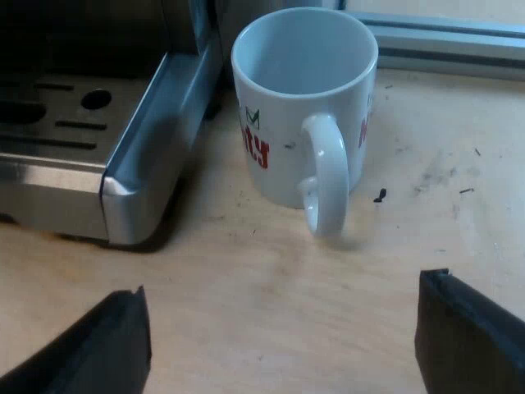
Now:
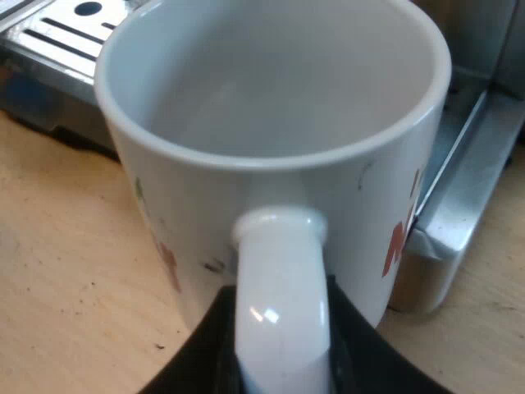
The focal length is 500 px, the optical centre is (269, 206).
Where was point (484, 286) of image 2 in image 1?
[203, 206]
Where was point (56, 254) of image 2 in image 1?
out of view
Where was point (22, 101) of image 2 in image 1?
out of view
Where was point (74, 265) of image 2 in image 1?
out of view
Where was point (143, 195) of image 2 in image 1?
moved
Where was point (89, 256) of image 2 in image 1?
out of view
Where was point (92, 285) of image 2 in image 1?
out of view
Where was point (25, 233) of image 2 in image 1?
out of view
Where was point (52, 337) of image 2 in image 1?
out of view
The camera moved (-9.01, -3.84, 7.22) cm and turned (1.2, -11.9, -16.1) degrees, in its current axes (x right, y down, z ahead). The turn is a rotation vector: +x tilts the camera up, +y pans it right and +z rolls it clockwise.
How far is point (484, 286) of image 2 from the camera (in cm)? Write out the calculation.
Match in image 1: (203, 206)
Lens distortion: small
Corrected for the turn = (203, 206) rotated by (-1.2, 11.9, 16.1) degrees = (307, 213)
Disparity in x = 307 - 484 = -177 px
Pixels from centre = 307 - 269 = 38 px
Depth = (focal length × move right - pixels from centre × move ahead) / disparity = (500 × (-9.01) - 38 × 7.22) / (-177) = (-4505 - 274.36) / (-177) = -4779.36 / (-177) = 27.0 cm
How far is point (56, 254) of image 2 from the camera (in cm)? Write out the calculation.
Match in image 1: out of view, so can't triangulate
Depth ≈ 28.9 cm
